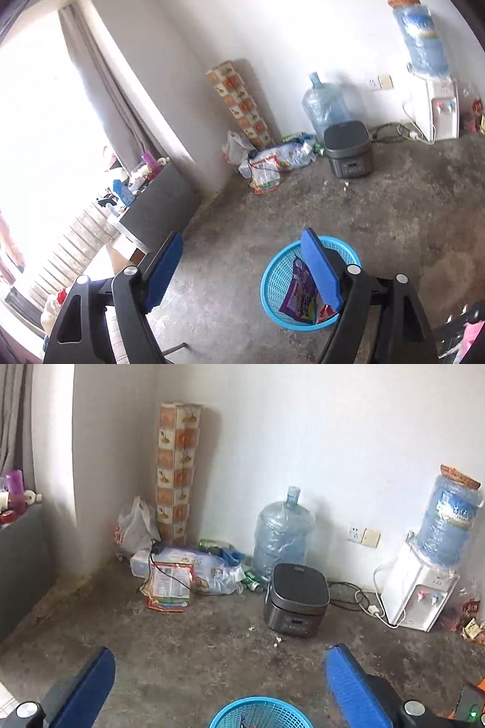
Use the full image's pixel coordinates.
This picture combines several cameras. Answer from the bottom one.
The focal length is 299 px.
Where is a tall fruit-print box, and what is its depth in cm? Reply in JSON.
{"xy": [178, 470], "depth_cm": 134.1}
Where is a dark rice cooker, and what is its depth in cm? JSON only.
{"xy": [296, 600], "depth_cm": 106.1}
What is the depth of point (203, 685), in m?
0.929
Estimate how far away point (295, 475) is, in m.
1.374
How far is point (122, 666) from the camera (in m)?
0.943
